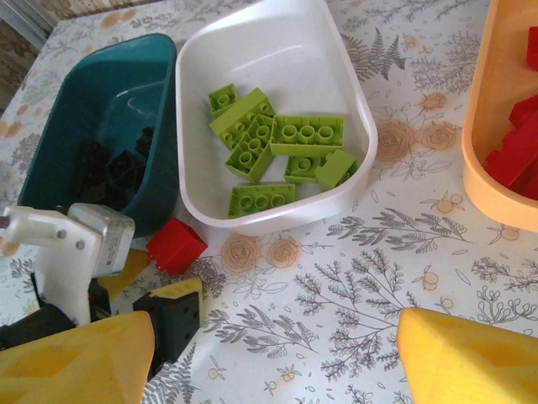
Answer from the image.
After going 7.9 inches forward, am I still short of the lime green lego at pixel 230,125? yes
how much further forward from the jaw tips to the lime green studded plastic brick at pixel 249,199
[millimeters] Still 213 millimeters.
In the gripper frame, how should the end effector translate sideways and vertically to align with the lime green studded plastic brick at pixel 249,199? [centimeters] It's 2.0 centimeters to the left and 5.8 centimeters down in the gripper's frame.
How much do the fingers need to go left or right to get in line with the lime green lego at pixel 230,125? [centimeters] Just about 4.0 centimeters to the left.
